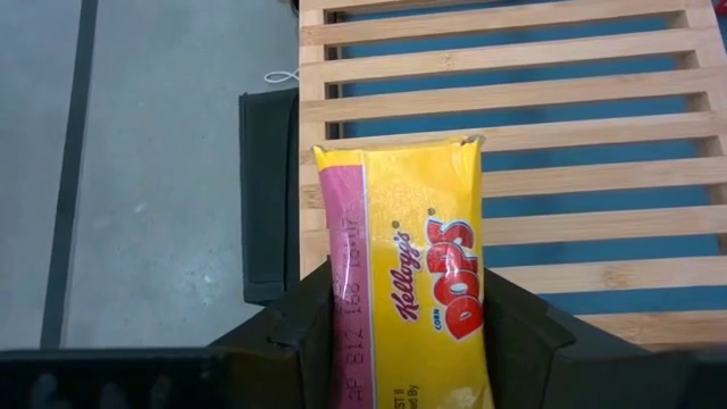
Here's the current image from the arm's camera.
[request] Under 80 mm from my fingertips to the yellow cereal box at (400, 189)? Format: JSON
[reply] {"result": true}
